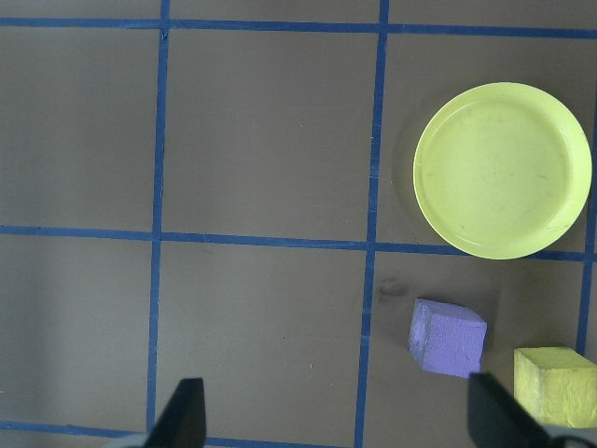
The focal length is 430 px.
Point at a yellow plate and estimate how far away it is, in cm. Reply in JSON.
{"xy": [502, 167], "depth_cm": 46.7}
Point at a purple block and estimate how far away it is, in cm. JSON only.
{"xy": [449, 331], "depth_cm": 42.1}
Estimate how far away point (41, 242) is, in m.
0.502
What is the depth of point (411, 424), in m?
0.494
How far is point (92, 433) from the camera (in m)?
0.514
